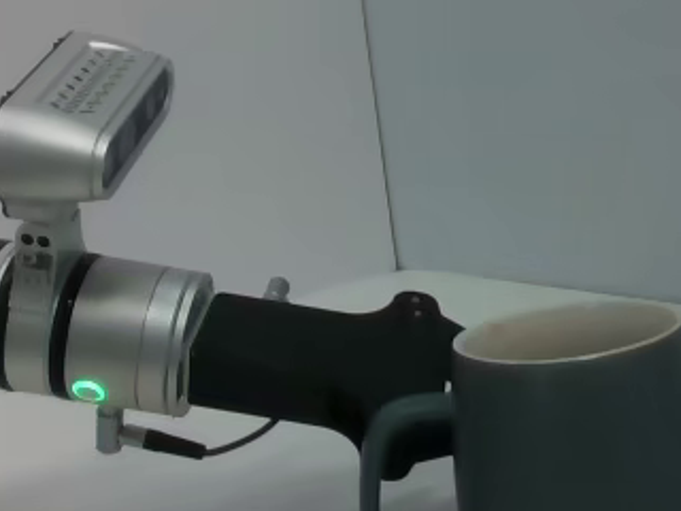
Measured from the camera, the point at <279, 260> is 40 inches away.
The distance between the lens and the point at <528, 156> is 35 inches.
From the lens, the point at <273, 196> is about 39 inches away.
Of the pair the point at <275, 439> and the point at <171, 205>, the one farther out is the point at <171, 205>.
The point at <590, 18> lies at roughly 32 inches from the camera.
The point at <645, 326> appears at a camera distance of 18 inches.
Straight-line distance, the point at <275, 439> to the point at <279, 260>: 13 inches.
